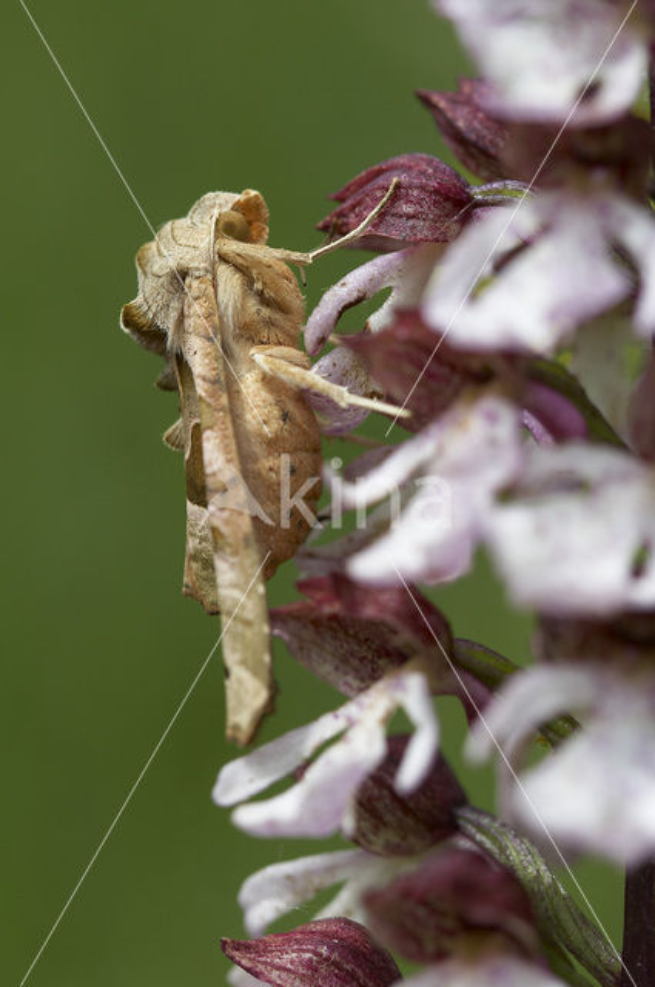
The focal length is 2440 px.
> what depth is the flower petal at <526, 278> at
(A) 13.6 cm
(B) 9.4 cm
(B)
> How far from the flower petal at <526, 278> is the pink flower at <333, 762>? (Unit: centimeters)
2.2 cm.
> What's the range from the camera to the purple flower bud at <356, 631>?
(A) 22.9 cm
(B) 48.5 cm
(C) 10.8 cm
(D) 102.6 cm
(C)
> Which is the more distant of the pink flower at <333, 762> and the moth at <236, 415>?
(A) the pink flower
(B) the moth
(B)
> How much is the width of the moth at <236, 415>?
(A) 2.2 cm
(B) 1.2 cm
(C) 8.0 cm
(D) 4.2 cm
(B)
> Can u tell how long the moth at <236, 415> is
(A) 9.9 cm
(B) 2.9 cm
(C) 5.3 cm
(D) 1.6 cm
(B)
